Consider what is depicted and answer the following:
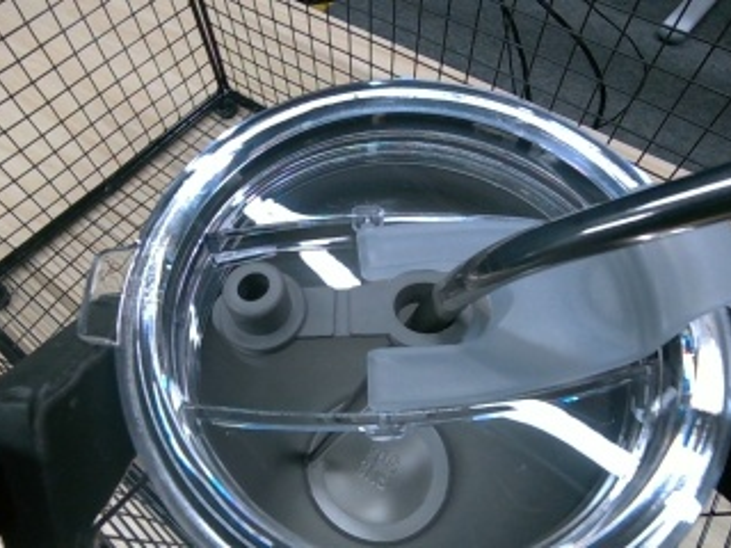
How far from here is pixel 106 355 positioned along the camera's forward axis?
0.224ft

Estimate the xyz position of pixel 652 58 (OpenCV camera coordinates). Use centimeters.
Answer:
(73.2, -55.2, 127.1)

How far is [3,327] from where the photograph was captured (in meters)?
0.25

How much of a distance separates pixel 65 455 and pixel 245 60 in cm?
34.8

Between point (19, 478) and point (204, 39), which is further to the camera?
point (204, 39)

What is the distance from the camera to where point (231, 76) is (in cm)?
35.1

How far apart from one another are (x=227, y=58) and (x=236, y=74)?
0.02 meters

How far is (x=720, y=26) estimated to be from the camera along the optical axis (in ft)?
4.35

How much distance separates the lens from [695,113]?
119.2 centimetres

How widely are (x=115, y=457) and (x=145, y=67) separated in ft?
1.18

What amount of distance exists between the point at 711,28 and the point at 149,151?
1.57 metres

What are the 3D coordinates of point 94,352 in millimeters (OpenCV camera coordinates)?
(-37, 11, 67)

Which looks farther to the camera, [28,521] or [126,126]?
[126,126]

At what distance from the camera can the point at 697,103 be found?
120.6cm

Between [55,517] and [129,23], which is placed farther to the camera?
[129,23]

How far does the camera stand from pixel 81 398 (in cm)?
6.2

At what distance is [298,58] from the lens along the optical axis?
351 millimetres

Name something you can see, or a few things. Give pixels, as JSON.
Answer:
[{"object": "metal straw", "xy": [649, 211]}]
